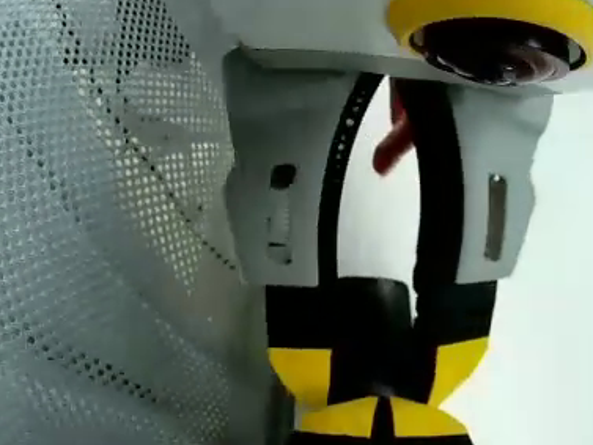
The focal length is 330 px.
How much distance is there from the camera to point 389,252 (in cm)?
17.3

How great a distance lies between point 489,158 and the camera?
77 millimetres

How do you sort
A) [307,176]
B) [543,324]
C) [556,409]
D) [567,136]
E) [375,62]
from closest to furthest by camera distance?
[375,62] < [307,176] < [556,409] < [543,324] < [567,136]

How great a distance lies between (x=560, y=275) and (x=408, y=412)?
0.500 feet

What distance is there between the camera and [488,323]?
0.093 meters

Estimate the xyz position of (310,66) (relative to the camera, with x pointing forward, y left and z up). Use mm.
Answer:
(66, -2, 33)

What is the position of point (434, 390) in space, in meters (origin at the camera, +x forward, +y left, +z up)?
(0.102, -0.047, -0.062)

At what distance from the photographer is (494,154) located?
7.6 centimetres

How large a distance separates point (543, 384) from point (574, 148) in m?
0.244

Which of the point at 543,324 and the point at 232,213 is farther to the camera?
the point at 543,324

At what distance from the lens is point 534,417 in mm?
112

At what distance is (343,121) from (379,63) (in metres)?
0.022

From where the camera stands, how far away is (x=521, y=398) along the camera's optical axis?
4.69 inches

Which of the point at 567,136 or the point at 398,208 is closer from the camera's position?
the point at 398,208

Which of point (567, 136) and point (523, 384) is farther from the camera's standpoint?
point (567, 136)

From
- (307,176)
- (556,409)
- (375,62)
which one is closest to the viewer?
(375,62)

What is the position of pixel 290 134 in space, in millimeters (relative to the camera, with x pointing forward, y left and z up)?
(78, 2, 21)

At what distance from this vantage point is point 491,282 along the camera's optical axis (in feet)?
0.293

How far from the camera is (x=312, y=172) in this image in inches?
3.20

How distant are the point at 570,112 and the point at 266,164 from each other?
1.281 ft

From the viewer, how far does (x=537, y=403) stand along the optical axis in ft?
0.379

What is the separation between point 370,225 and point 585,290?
0.149m
